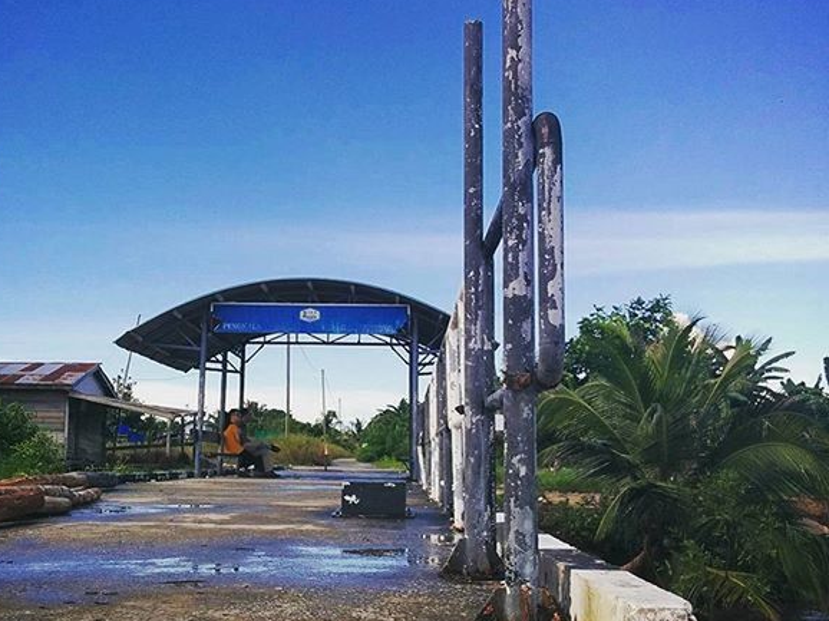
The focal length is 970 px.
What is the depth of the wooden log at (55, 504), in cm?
899.6
